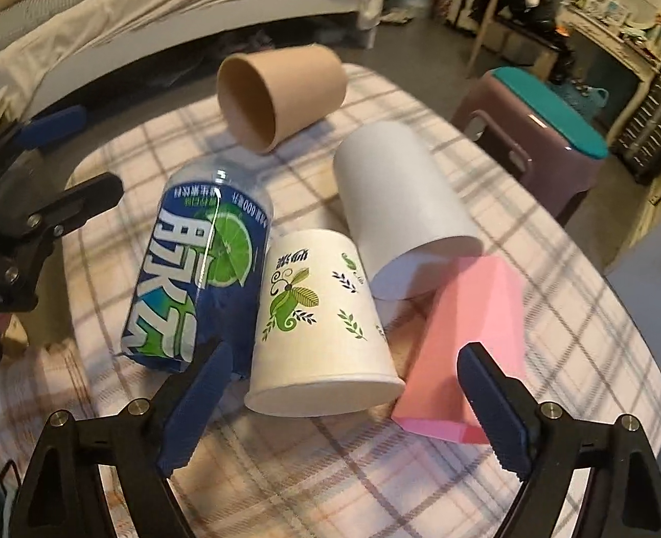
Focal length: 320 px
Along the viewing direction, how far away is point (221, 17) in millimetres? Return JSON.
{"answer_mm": 943}
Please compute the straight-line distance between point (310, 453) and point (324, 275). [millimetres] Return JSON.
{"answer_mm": 100}
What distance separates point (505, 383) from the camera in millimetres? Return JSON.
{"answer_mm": 79}
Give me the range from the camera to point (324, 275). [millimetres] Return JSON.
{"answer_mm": 138}
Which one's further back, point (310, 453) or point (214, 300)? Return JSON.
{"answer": "point (310, 453)"}
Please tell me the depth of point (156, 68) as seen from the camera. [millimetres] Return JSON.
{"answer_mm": 1215}
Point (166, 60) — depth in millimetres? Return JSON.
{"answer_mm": 1234}
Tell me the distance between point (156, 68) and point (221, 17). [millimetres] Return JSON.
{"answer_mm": 534}
